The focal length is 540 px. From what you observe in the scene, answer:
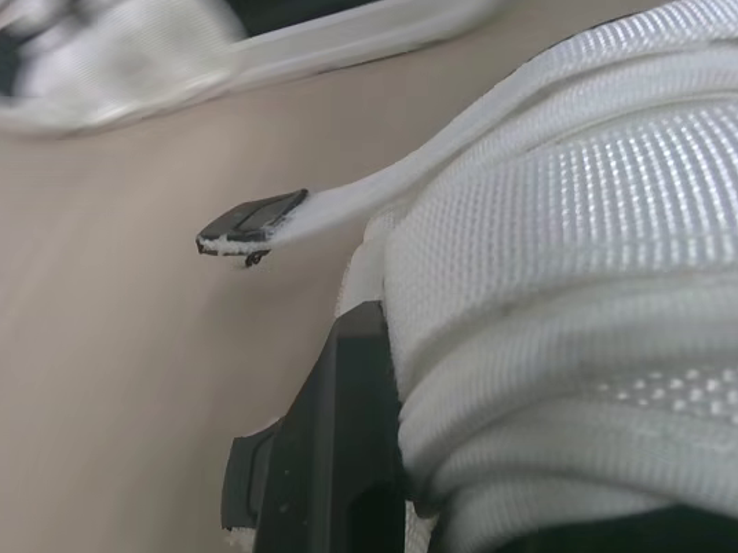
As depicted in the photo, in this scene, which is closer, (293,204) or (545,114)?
(545,114)

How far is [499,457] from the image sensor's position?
5.5cm

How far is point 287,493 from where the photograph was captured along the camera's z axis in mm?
57

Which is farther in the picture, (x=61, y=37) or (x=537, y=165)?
(x=61, y=37)

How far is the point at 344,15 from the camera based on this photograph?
21.2 centimetres

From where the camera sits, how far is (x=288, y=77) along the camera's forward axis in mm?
235

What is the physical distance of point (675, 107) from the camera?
66 millimetres

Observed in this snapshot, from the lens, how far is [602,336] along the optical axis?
0.054m

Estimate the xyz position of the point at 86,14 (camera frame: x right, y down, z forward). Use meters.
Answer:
(-0.114, -0.106, 0.220)

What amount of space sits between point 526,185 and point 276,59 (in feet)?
0.626

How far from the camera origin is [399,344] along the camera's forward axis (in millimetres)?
66

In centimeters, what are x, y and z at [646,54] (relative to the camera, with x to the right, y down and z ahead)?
(3.6, -2.9, 7.2)

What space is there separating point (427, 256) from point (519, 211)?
13 millimetres

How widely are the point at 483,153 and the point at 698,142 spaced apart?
0.081ft

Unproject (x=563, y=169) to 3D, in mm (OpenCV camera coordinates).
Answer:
(23, -12, 64)

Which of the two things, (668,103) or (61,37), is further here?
(61,37)

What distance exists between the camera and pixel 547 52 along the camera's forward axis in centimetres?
7.9

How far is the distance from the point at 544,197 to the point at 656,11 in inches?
1.39

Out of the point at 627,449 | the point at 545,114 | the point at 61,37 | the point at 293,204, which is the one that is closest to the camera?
the point at 627,449

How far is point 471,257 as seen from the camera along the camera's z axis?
0.063 metres

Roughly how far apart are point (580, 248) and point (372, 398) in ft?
0.090

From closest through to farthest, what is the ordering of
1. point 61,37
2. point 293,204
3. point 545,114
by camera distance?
point 545,114
point 293,204
point 61,37
